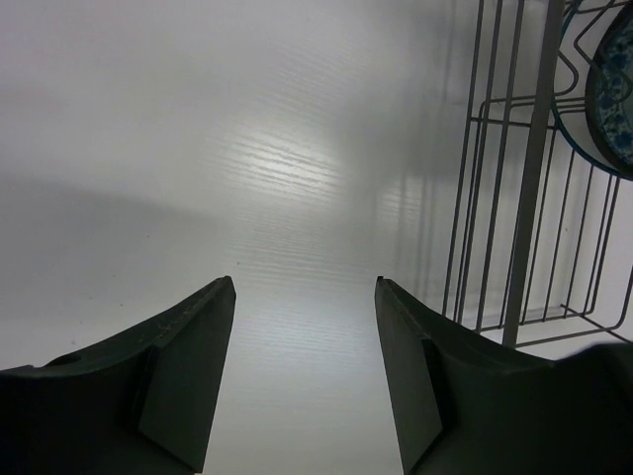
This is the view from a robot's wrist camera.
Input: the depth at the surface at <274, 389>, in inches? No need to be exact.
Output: 13 inches
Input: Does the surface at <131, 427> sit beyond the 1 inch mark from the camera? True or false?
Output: true
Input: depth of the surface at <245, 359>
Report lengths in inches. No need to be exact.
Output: 12 inches
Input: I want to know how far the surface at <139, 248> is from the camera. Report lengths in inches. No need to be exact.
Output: 10 inches
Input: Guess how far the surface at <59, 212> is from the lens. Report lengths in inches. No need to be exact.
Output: 10 inches
